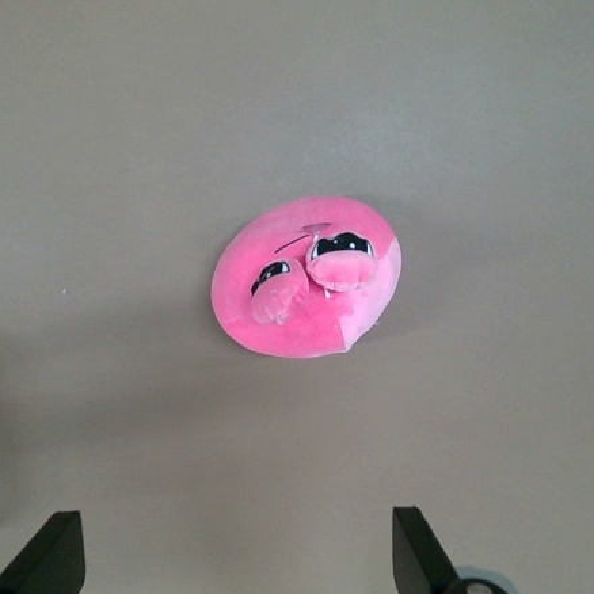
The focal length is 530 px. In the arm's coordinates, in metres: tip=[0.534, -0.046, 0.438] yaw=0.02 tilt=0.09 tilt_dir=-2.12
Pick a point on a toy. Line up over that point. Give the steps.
Toy: at (304, 278)
Going straight down, the gripper lands at: (273, 328)
Gap right in the image ≈ 0.027 m
Gap up in the image ≈ 0.049 m
Image right, in the arm's axes = (cos(yaw), sin(yaw)) = (cos(0.02), sin(0.02)) = (1.000, 0.020)
Image up, in the arm's axes = (-sin(yaw), cos(yaw)) = (-0.020, 1.000)
Move = gap right × image right + gap up × image up = 0.027 × (1.000, 0.020) + 0.049 × (-0.020, 1.000) = (0.026, 0.050) m
New position = tip + move = (0.534, -0.046) + (0.026, 0.050) = (0.560, 0.004) m
Distance to move = √(0.026² + 0.050²) = 0.056 m
Lined up before the move (within 0.02 m)? 0.056 ≥ 0.02, so no
